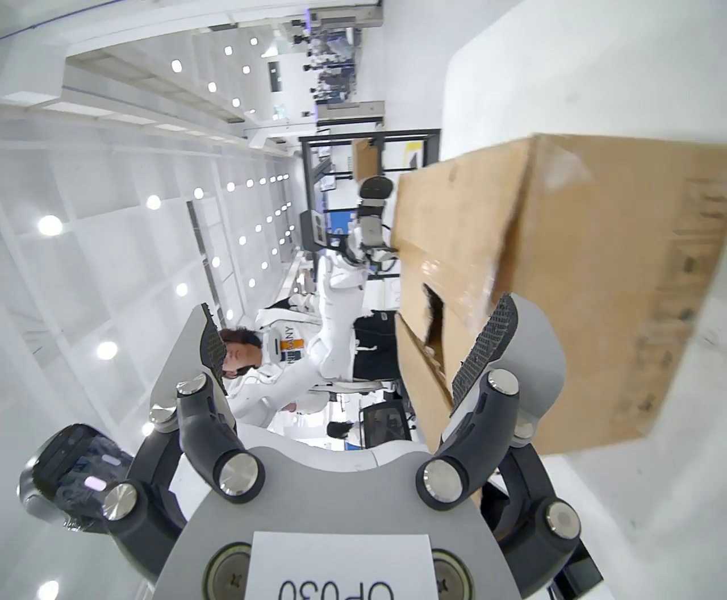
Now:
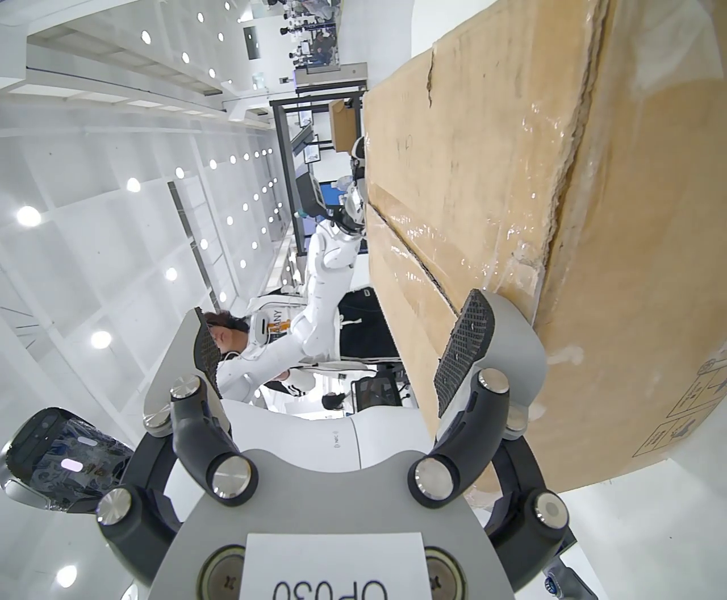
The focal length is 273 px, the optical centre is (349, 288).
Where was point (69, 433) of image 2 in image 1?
[94, 451]
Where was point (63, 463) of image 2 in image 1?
[87, 482]
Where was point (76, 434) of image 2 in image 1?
[101, 452]
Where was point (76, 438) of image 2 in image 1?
[101, 456]
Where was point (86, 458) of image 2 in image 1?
[109, 477]
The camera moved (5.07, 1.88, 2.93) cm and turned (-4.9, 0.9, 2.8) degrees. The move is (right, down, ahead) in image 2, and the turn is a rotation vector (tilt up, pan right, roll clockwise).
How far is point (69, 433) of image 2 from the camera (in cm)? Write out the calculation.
Same point in image 1: (94, 451)
Lens distortion: too large to triangulate
Estimated depth ~ 48.3 cm
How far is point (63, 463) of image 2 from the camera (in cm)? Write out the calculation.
Same point in image 1: (87, 482)
Lens distortion: too large to triangulate
Estimated depth ~ 44.6 cm
